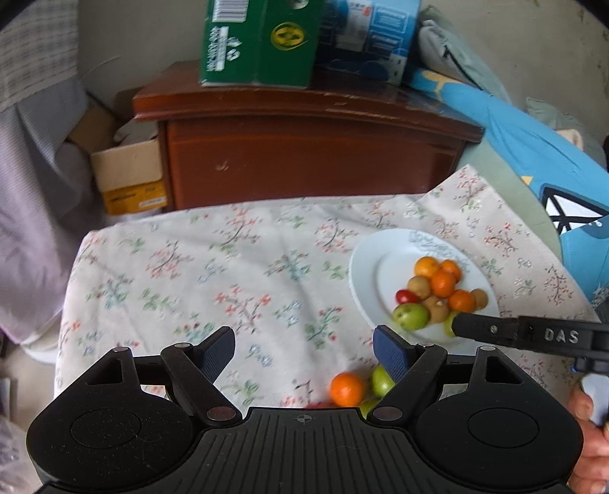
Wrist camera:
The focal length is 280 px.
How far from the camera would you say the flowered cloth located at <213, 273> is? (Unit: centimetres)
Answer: About 29.6 cm from the camera.
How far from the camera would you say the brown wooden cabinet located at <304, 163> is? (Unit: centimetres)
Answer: About 34.9 cm from the camera.
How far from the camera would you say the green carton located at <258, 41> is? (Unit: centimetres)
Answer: About 21.3 cm from the camera.
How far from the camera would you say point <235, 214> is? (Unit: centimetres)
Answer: About 35.6 cm from the camera.
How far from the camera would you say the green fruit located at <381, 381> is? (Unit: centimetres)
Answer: About 21.7 cm from the camera.
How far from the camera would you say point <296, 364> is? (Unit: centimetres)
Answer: About 23.9 cm from the camera.
